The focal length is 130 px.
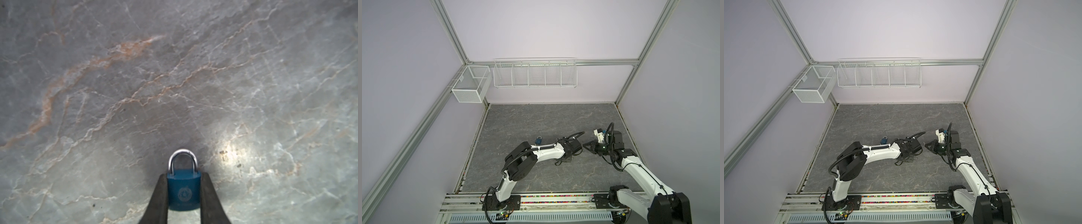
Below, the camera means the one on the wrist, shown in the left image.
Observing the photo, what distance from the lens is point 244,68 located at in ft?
0.28

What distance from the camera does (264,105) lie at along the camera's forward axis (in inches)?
3.52

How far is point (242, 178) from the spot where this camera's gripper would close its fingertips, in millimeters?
48

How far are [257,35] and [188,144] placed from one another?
0.09 m

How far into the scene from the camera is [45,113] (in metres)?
0.10

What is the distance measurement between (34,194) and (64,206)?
26 millimetres

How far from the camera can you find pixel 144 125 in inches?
3.70

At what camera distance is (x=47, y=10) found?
85mm

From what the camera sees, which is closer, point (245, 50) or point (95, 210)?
point (245, 50)

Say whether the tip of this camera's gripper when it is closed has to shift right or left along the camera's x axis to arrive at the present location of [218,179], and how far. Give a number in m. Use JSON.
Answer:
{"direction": "right", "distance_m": 0.030}

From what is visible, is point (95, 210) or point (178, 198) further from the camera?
point (95, 210)

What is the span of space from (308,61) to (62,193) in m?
0.21

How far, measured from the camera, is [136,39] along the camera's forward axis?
0.282 feet

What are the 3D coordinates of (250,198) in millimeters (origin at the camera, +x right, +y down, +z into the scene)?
(55, 65, 99)

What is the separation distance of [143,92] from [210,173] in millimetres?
77

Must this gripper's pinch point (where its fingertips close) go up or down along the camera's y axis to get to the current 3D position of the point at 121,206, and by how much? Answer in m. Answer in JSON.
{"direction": "down", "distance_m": 0.023}

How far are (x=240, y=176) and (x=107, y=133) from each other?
0.11 m

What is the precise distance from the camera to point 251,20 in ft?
0.27

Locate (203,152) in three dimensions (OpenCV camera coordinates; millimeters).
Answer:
(17, 30, 95)

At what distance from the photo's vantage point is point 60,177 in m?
0.10

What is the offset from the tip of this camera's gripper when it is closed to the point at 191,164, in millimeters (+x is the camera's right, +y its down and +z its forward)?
(9, -12, 2)

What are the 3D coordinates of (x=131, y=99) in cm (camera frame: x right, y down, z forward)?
(-3.6, -0.7, 9.2)

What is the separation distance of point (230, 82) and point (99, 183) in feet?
0.41

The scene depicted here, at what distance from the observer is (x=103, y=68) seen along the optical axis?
89 mm
